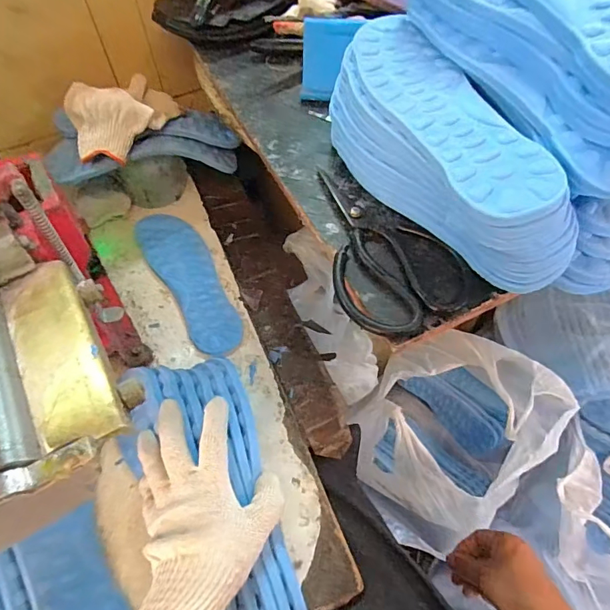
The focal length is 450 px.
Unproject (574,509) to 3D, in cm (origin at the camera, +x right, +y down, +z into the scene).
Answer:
(36.1, 27.3, 59.8)

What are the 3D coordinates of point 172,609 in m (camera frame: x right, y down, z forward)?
(-0.087, 0.200, 0.295)

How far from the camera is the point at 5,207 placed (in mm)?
339

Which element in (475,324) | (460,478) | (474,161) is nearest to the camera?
(474,161)

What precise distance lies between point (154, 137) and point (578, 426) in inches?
30.91

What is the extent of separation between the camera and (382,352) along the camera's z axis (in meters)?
0.803

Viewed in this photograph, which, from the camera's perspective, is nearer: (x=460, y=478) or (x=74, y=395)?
(x=74, y=395)

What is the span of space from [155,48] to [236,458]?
573mm

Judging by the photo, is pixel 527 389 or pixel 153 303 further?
pixel 527 389

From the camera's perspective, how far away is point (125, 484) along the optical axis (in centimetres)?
44.4

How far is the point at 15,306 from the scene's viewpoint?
1.057 feet

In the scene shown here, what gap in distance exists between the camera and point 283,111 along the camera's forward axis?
48.0 centimetres

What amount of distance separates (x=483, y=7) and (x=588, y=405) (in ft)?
2.254

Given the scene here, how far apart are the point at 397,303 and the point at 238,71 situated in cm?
36.0

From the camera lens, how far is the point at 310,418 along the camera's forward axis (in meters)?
0.494

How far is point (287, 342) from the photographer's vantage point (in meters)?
0.552

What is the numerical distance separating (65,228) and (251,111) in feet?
0.748

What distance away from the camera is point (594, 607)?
0.608m

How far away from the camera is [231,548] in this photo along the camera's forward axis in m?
0.327

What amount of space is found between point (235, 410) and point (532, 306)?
0.668 m

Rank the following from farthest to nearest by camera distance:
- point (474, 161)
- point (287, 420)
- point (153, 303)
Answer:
point (153, 303)
point (287, 420)
point (474, 161)

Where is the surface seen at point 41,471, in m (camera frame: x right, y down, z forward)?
(-0.145, 0.091, 0.246)

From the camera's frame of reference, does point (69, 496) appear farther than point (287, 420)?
No
